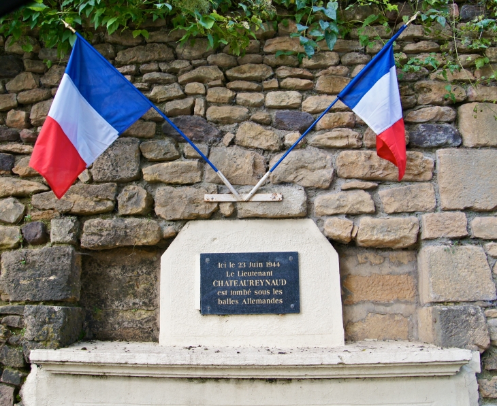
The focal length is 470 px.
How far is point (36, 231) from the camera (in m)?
2.60
